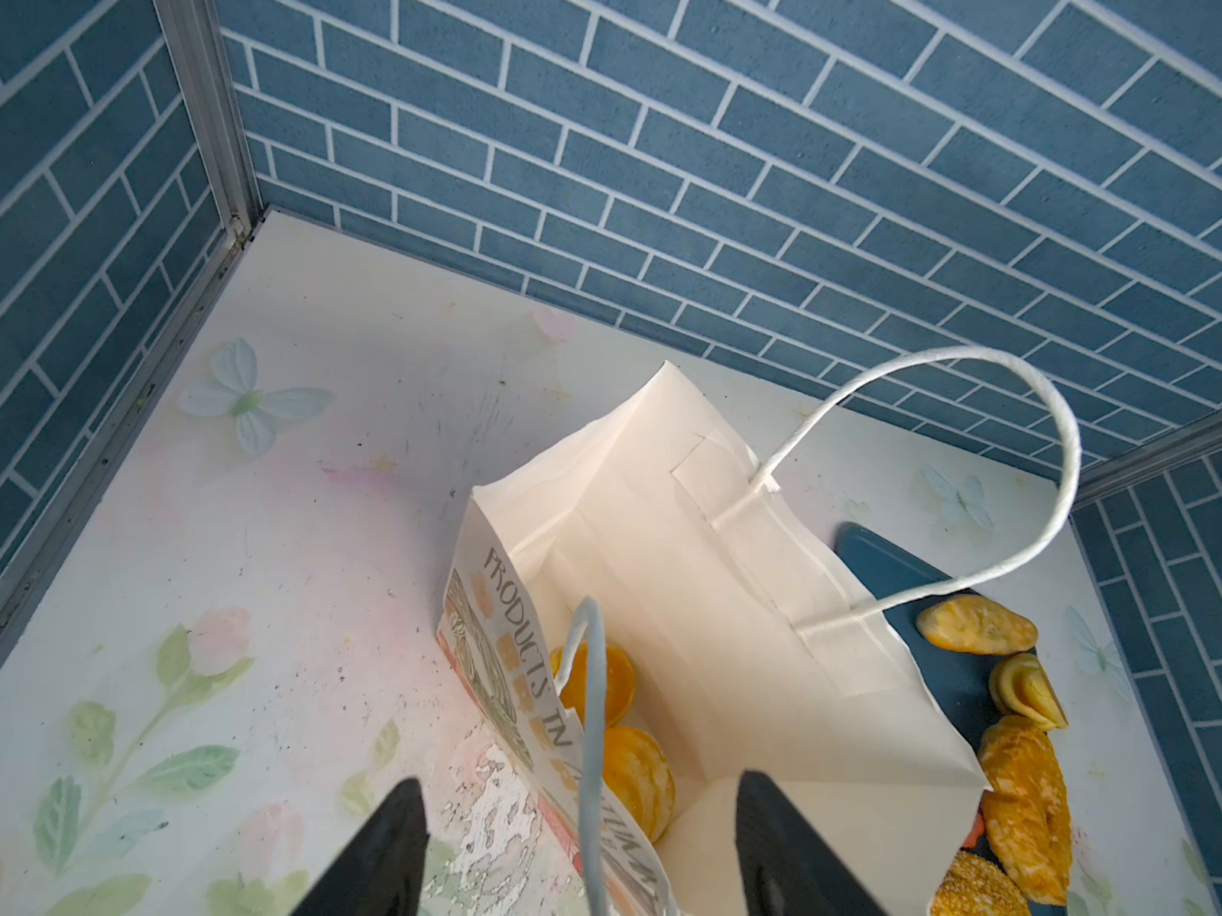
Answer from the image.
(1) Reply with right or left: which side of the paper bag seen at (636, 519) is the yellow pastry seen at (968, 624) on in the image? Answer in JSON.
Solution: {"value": "right"}
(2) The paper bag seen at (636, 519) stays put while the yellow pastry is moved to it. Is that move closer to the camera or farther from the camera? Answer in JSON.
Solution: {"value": "closer"}
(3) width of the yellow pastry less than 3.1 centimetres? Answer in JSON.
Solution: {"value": false}
